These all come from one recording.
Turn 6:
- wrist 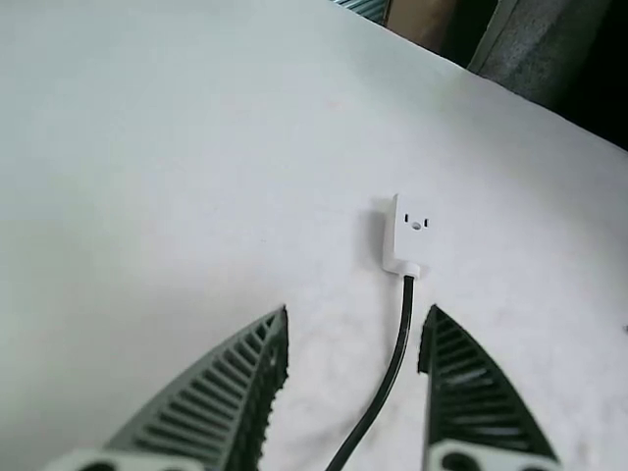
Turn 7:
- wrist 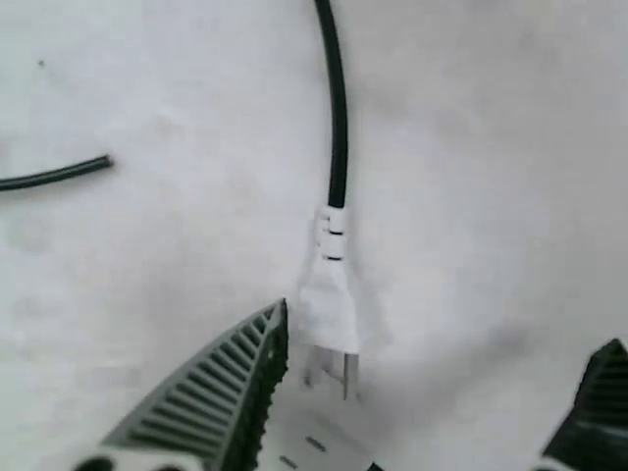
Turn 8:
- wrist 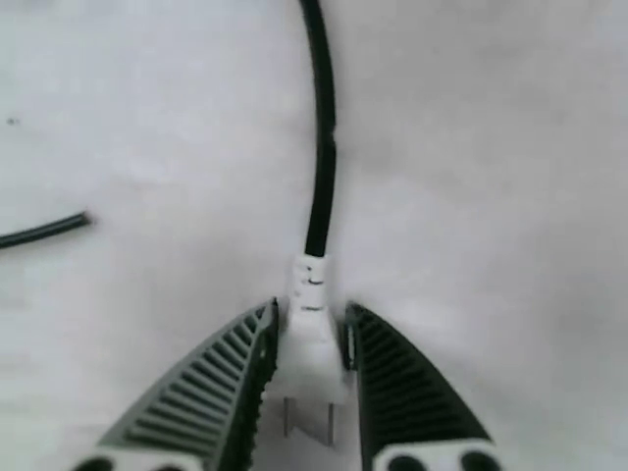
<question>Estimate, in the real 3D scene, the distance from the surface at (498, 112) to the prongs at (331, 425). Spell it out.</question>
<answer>ten centimetres</answer>
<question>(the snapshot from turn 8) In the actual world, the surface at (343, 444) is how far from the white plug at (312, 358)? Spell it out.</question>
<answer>four centimetres</answer>
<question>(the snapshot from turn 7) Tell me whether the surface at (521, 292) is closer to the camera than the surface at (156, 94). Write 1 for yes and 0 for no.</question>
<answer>0</answer>
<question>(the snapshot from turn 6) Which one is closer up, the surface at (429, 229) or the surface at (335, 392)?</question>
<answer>the surface at (335, 392)</answer>
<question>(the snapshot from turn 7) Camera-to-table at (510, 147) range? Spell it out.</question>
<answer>twelve centimetres</answer>
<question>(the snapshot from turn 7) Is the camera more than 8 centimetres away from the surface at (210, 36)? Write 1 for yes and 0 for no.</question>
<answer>1</answer>
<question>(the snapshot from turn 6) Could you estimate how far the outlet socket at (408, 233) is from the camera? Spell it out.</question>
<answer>twenty-four centimetres</answer>
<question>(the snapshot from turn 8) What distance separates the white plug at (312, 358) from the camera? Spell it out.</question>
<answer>twelve centimetres</answer>
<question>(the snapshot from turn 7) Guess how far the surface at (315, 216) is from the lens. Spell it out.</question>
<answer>thirteen centimetres</answer>
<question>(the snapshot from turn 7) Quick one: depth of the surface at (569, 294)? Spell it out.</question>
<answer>fourteen centimetres</answer>
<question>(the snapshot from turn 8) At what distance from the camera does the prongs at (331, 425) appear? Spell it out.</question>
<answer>fourteen centimetres</answer>
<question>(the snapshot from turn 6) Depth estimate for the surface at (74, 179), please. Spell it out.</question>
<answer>twenty-three centimetres</answer>
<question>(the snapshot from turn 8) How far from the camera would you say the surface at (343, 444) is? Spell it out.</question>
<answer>fifteen centimetres</answer>
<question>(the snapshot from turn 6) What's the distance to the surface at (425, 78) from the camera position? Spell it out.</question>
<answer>thirty-four centimetres</answer>
